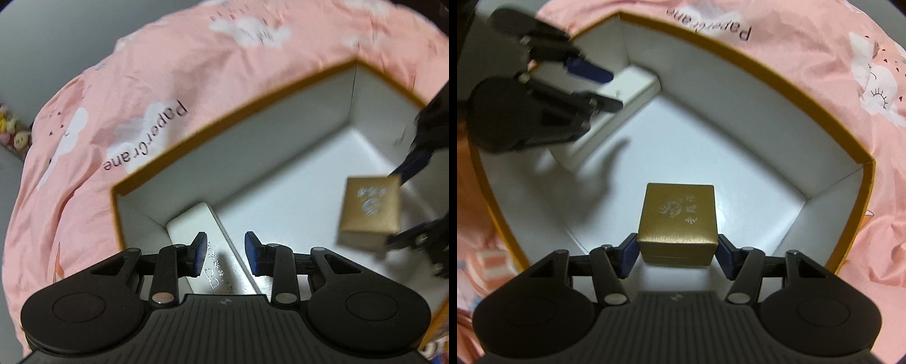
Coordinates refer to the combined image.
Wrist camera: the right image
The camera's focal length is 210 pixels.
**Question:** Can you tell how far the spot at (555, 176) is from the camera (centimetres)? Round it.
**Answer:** roughly 23 cm

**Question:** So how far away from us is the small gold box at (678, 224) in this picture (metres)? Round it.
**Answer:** roughly 0.13 m

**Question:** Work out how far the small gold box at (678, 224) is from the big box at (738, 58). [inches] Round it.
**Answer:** roughly 5 in

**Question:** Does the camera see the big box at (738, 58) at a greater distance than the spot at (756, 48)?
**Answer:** nope

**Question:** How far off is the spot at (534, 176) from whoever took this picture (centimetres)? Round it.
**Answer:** roughly 23 cm

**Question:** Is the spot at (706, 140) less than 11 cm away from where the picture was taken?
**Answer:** nope

